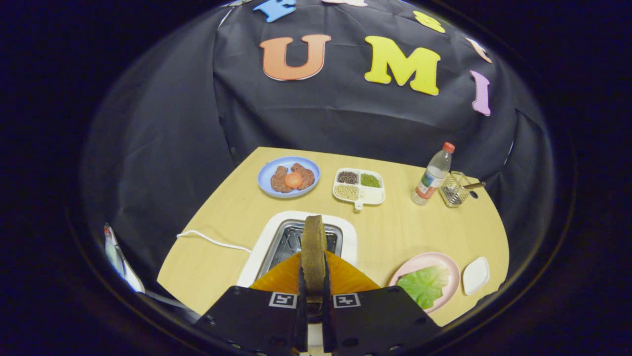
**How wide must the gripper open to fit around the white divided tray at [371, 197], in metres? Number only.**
0.166

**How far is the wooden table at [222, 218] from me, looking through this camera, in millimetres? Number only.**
375

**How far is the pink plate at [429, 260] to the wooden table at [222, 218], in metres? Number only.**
0.555

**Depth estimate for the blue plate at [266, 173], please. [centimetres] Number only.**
52.1

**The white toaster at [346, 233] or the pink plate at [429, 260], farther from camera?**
pink plate

